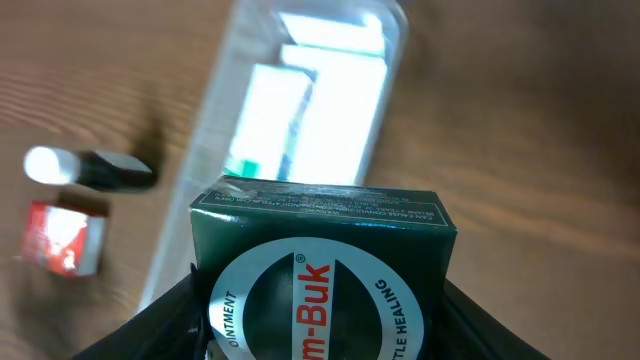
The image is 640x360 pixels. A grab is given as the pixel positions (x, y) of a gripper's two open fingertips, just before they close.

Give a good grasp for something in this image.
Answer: [[75, 197], [84, 141]]

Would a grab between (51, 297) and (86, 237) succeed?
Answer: No

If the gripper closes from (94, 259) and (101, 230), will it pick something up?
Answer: No

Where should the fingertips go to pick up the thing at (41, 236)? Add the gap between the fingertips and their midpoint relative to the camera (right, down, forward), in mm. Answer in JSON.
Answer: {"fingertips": [[88, 282], [107, 206]], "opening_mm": 89, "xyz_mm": [-250, 76, 368]}

